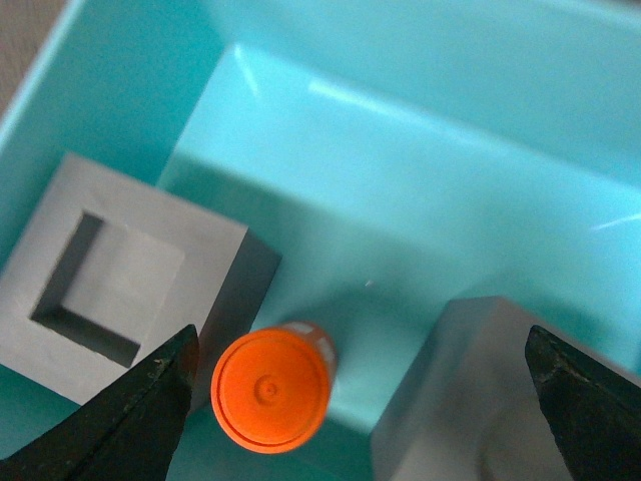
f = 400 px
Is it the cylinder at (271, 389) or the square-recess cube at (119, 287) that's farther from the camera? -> The square-recess cube.
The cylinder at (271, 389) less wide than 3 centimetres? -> No.
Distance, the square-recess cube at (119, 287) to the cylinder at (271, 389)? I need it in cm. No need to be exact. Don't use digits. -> Eight centimetres.
